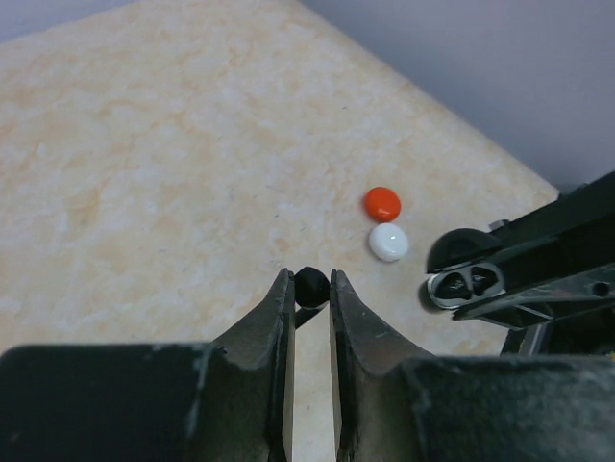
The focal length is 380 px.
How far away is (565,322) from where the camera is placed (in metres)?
0.460

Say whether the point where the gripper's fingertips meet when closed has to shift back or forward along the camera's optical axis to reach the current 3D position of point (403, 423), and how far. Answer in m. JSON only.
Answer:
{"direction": "back", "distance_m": 0.112}

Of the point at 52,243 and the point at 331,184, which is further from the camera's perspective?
the point at 331,184

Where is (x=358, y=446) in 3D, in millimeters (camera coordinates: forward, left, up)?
(65, -8, -37)

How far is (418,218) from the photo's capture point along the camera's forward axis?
0.507 m

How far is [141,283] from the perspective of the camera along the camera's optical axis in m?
0.359

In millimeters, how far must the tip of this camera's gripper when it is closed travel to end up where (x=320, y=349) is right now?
250

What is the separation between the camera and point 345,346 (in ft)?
0.264

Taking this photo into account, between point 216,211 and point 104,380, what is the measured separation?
0.403 meters

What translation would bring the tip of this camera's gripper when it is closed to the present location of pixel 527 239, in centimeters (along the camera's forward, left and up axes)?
(7.5, -12.8, 1.5)

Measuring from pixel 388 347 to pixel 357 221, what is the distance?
0.402 m

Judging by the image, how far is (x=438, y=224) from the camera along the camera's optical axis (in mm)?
513

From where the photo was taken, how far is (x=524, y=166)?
0.643m

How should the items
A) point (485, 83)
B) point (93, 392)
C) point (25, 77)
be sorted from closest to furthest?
point (93, 392) → point (25, 77) → point (485, 83)

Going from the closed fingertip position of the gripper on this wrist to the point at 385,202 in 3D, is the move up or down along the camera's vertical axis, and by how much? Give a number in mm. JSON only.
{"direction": "up", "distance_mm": 56}

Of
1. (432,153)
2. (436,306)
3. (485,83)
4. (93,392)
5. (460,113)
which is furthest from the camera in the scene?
(460,113)

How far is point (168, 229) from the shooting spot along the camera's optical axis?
1.296ft

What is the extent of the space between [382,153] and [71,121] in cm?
40.0

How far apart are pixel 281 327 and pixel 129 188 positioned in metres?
0.375

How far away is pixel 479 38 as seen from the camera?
2.004ft

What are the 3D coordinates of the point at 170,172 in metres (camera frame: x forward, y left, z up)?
(0.430, 0.163, 0.068)

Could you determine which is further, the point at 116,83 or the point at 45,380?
the point at 116,83

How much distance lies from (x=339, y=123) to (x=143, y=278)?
34.9 centimetres

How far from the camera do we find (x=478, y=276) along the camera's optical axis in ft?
0.668

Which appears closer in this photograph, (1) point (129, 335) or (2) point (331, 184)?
(1) point (129, 335)

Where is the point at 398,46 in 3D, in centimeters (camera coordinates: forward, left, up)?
(69.8, -16.1, 34.5)
